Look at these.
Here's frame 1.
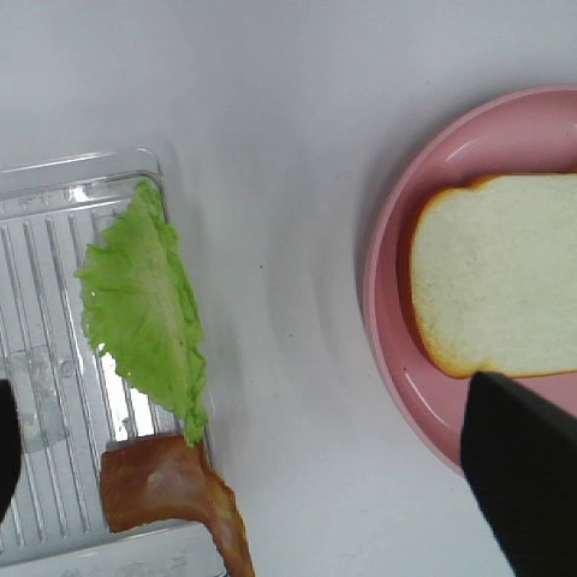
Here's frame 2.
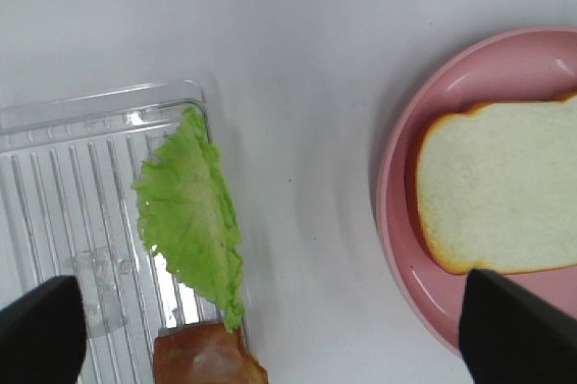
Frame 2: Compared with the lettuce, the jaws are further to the right in the image.
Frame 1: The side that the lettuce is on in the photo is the left.
